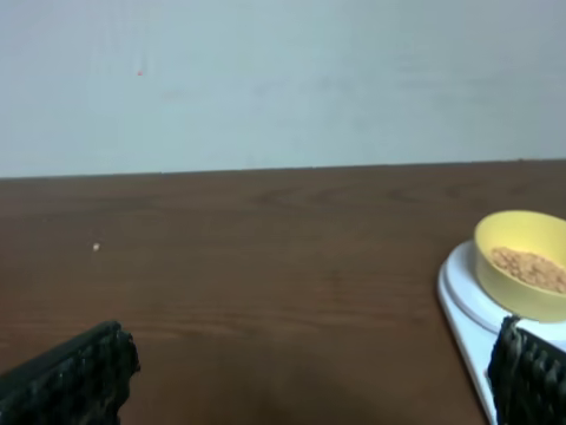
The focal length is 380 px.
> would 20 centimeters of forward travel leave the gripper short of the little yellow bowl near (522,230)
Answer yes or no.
Yes.
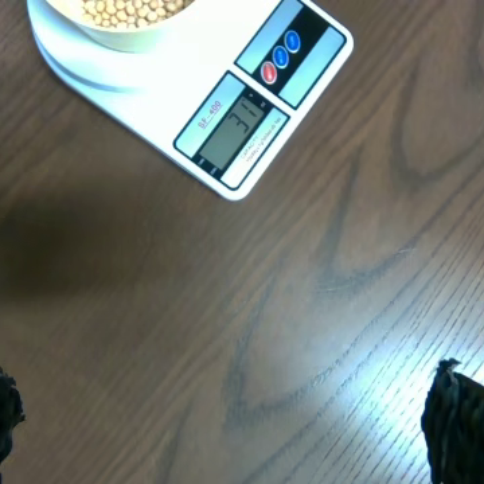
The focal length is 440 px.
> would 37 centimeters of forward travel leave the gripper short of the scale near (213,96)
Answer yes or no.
No.
